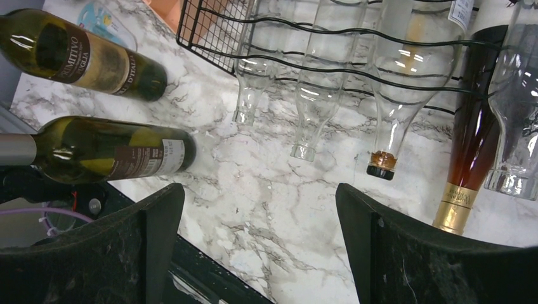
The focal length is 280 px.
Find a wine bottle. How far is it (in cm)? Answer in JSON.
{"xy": [58, 53], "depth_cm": 30.5}
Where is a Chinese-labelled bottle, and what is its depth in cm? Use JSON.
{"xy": [475, 136], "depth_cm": 27.8}
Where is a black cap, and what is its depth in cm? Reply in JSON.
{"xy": [374, 171], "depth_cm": 29.6}
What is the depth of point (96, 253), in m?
0.074
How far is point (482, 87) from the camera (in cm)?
27.1
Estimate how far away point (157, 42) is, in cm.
47.7
